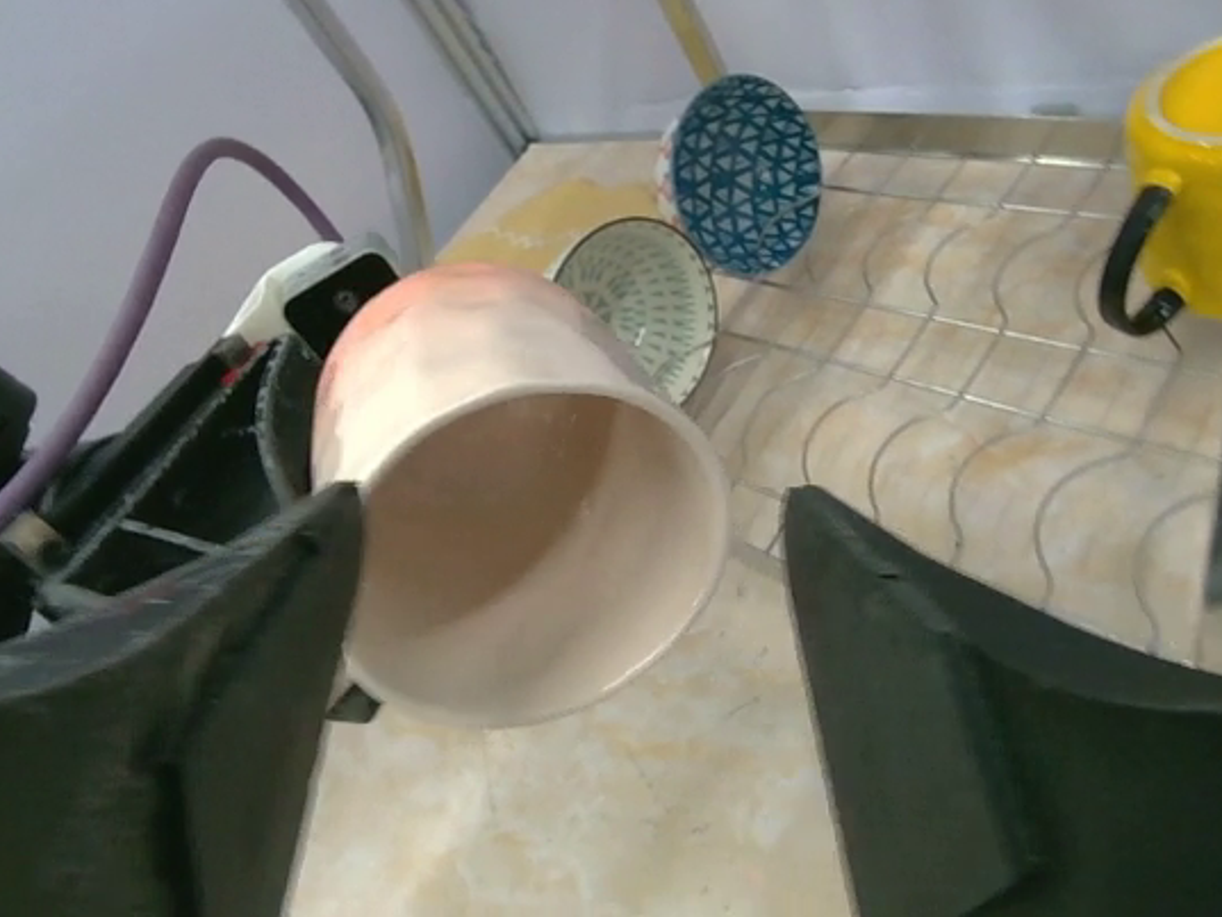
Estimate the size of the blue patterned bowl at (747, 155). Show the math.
True size ≈ 11.6 cm
Edge pixels: (745, 76), (745, 274)
Size in the image = 274 - 76 = 198 px
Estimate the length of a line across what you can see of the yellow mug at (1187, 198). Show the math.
True size ≈ 10.9 cm
Edge pixels: (1172, 317), (1207, 44)
Size in the image = √((1207 - 1172)² + (317 - 44)²) = 275 px
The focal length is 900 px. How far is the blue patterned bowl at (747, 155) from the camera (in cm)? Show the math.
Distance from the camera = focal length · true size / size in the image = 900 · 11.6 / 198 = 52.7 cm
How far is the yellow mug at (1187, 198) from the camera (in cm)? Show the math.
Distance from the camera = focal length · true size / size in the image = 900 · 10.9 / 275 = 35.7 cm
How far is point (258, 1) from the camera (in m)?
0.756
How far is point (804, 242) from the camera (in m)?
0.551
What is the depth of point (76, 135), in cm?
67.8
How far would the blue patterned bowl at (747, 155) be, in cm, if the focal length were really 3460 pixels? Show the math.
Distance from the camera = focal length · true size / size in the image = 3460 · 11.6 / 198 = 202.7 cm
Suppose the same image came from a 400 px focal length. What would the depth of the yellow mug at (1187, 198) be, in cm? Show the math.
Distance from the camera = focal length · true size / size in the image = 400 · 10.9 / 275 = 15.9 cm
